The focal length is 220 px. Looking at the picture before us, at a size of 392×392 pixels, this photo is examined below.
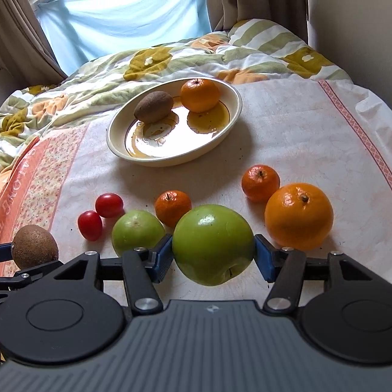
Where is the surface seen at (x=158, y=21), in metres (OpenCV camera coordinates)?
(-0.269, -1.132, 1.126)

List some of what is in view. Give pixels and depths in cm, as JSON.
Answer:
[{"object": "green apple", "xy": [213, 242], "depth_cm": 11.1}, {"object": "large orange", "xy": [299, 215], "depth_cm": 15.8}]

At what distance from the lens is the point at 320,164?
0.762 ft

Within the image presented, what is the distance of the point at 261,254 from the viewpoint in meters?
0.112

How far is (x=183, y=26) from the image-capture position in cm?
116.6

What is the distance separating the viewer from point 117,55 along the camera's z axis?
3.211 feet

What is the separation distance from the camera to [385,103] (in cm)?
59.9

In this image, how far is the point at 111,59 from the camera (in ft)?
3.244

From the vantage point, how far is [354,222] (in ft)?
0.604

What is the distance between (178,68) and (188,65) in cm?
4.1

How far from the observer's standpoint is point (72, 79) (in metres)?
1.111

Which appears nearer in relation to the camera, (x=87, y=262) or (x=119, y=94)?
(x=87, y=262)

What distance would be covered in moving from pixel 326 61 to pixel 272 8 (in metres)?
0.655

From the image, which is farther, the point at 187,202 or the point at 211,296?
the point at 187,202

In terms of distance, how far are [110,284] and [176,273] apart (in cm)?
7.3

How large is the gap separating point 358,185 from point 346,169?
26 mm

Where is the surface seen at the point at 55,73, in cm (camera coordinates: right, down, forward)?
(-102.0, -84.6, 119.1)

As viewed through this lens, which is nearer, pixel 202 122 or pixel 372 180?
pixel 372 180
